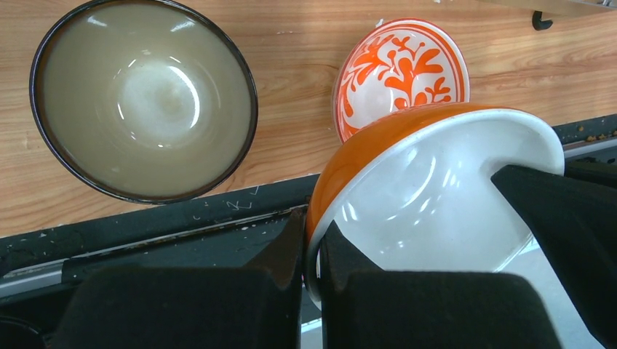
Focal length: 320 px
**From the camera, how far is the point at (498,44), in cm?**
Roughly 31.2 centimeters.

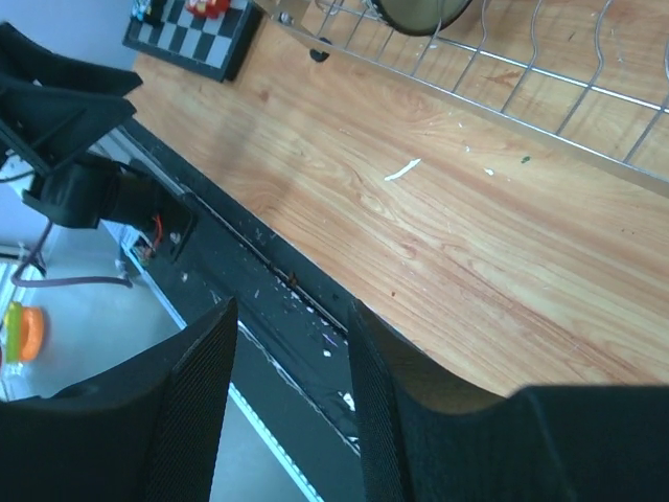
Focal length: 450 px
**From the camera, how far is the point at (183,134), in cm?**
Roughly 58.1 centimeters.

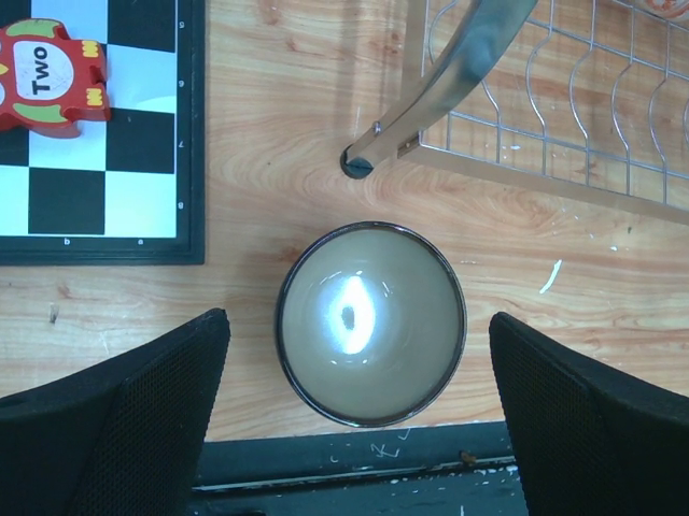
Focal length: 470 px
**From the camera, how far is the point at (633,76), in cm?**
Roughly 40.7 centimeters.

